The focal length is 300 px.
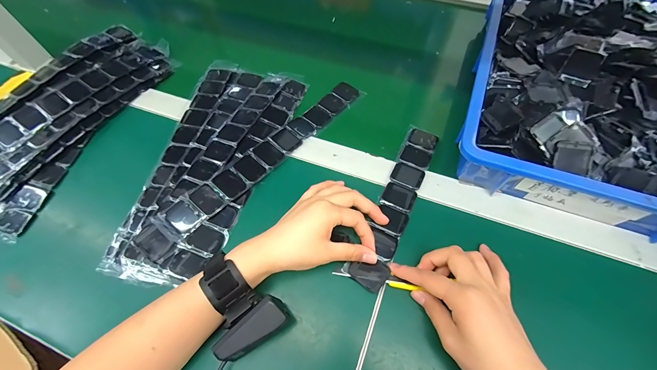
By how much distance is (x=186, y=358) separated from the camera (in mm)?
277

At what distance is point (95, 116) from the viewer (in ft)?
1.43

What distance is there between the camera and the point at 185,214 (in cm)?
34.8

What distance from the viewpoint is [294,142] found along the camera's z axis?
1.359ft

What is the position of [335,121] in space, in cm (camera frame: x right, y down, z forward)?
(1.6, -14.1, 65.1)

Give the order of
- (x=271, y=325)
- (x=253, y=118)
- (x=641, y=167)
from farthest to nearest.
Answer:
(x=253, y=118)
(x=641, y=167)
(x=271, y=325)

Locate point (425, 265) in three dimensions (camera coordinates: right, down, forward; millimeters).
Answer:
(101, 84, 309)

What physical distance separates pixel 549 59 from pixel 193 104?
1.590 ft

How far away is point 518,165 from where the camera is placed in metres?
0.31

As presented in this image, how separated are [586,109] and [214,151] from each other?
1.463 ft

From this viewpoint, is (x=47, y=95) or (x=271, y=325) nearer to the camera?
(x=271, y=325)

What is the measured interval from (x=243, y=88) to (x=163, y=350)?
0.38 m

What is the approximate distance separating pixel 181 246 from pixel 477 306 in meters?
0.30

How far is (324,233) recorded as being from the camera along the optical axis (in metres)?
0.30

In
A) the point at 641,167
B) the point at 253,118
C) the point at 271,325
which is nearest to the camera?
the point at 271,325

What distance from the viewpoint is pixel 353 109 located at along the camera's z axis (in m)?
0.65

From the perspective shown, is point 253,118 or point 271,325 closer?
point 271,325

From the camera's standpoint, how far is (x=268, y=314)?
274 mm

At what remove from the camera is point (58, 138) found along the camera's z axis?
409 millimetres

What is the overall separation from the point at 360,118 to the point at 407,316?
0.46 m

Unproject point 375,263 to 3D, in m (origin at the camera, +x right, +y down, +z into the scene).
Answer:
(0.050, 0.085, 0.319)

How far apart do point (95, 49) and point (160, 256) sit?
0.38 meters
